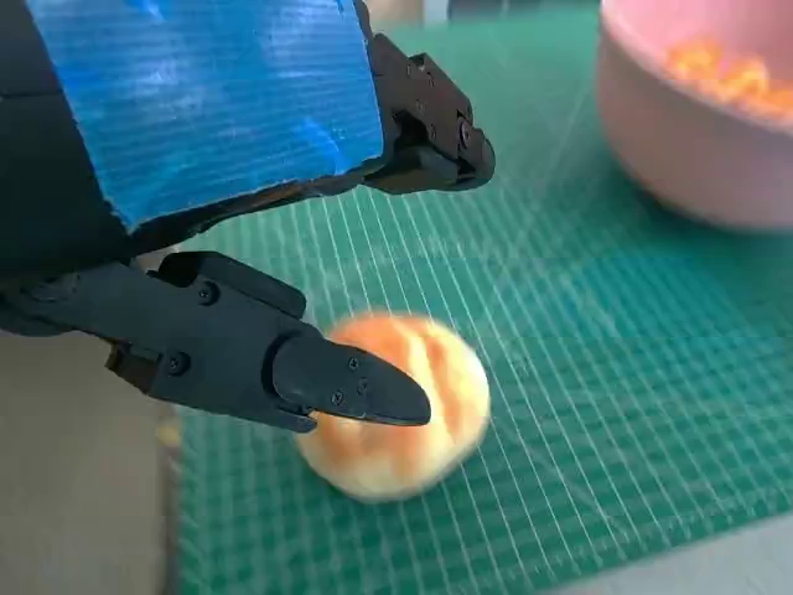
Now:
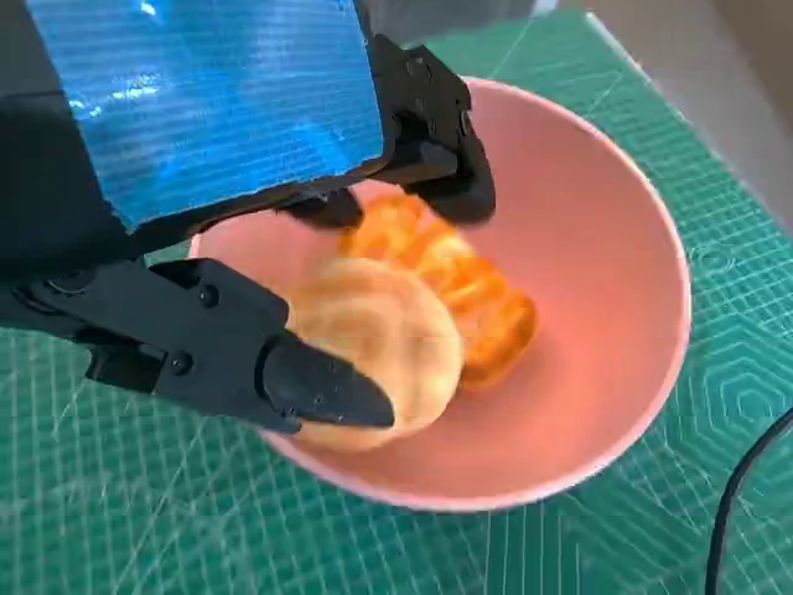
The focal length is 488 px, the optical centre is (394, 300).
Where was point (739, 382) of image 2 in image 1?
out of view
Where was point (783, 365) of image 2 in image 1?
out of view
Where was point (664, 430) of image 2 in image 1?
out of view
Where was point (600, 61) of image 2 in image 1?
out of view
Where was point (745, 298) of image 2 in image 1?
out of view
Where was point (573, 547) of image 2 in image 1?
out of view
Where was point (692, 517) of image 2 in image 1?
out of view
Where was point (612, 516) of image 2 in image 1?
out of view
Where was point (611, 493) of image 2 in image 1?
out of view
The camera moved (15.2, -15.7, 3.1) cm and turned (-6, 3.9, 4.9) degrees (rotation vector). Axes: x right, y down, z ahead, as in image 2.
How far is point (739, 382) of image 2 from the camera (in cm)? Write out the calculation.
Match in image 1: out of view, so can't triangulate
Depth by eye: about 27.9 cm
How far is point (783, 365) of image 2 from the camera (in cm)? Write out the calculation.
Match in image 1: out of view, so can't triangulate
Depth by eye: about 28.5 cm
